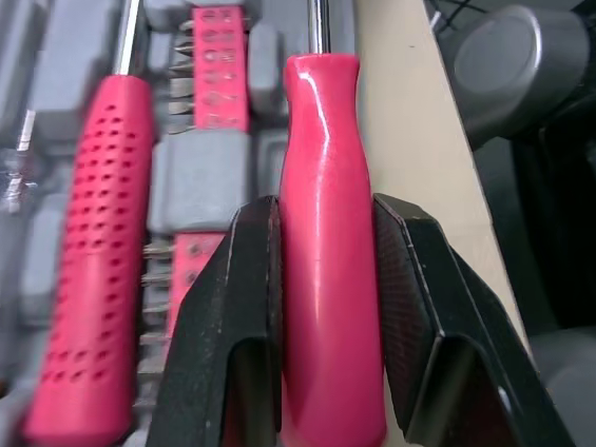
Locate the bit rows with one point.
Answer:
(215, 61)

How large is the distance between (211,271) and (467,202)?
100mm

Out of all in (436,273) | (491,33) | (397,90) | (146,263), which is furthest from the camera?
(491,33)

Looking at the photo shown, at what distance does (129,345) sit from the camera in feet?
0.315

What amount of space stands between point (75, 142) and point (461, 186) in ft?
0.402

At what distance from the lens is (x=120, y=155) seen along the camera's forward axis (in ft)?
0.356

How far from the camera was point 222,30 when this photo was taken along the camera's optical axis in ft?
0.399

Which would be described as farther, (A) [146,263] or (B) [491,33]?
(B) [491,33]

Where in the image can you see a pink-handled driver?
(92,284)

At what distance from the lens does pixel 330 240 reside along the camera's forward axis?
0.082m

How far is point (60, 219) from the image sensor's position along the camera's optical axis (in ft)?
0.359

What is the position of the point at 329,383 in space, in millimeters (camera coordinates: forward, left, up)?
(73, -6, -28)

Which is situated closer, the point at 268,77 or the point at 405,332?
the point at 405,332

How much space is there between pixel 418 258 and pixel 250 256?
0.091ft

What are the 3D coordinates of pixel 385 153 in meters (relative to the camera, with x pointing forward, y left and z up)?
(0.137, -0.029, 0.023)

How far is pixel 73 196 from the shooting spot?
106 mm

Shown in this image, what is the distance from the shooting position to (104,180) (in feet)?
0.346

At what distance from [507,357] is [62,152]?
4.89 inches

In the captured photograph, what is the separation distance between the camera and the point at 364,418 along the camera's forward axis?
0.073m
